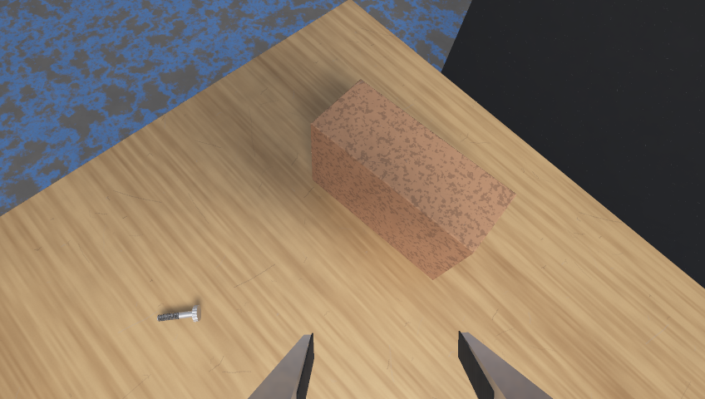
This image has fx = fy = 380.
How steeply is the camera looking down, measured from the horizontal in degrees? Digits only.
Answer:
67
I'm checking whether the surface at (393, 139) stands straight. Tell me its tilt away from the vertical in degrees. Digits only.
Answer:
90
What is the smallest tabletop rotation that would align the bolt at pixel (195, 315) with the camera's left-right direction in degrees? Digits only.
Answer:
7
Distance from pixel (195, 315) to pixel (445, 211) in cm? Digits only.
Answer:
19
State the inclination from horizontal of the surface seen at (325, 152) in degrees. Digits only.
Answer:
90
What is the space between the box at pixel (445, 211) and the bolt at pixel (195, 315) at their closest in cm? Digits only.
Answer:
13
